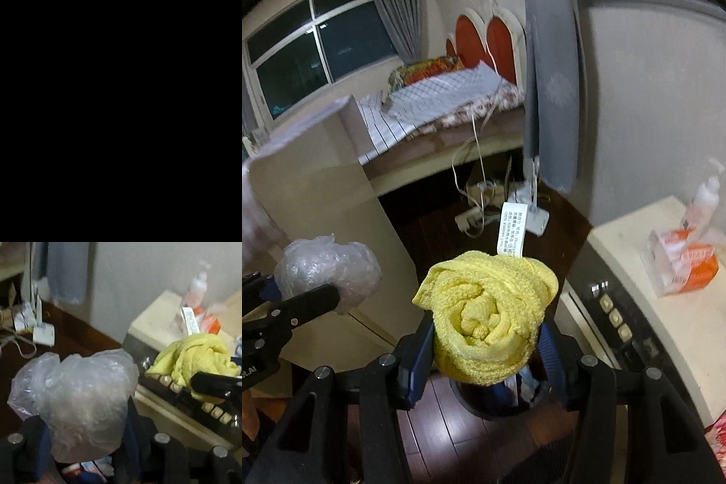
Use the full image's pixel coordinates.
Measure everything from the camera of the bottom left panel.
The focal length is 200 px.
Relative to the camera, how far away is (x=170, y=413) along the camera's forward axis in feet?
1.800

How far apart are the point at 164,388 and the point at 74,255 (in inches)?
20.72

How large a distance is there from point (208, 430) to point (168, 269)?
560 millimetres

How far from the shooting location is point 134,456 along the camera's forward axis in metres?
0.081

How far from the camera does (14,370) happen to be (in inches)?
32.88

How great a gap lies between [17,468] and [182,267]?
29.45 inches

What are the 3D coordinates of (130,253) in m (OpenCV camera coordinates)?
(0.051, -0.425, 0.704)

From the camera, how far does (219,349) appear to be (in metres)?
0.171

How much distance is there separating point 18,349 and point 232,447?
1010 millimetres

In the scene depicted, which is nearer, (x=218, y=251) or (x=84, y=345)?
(x=218, y=251)

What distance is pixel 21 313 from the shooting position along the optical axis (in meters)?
1.024

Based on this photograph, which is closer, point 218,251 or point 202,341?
point 202,341

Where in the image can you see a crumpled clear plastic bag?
(80, 398)

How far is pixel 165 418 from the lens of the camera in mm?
551

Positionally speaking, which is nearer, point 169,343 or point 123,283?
point 169,343

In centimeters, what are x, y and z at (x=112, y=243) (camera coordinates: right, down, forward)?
(-1.9, -47.8, 70.5)

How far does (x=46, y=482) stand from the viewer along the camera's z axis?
1.903 ft

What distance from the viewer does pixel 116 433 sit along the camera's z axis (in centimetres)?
11.3
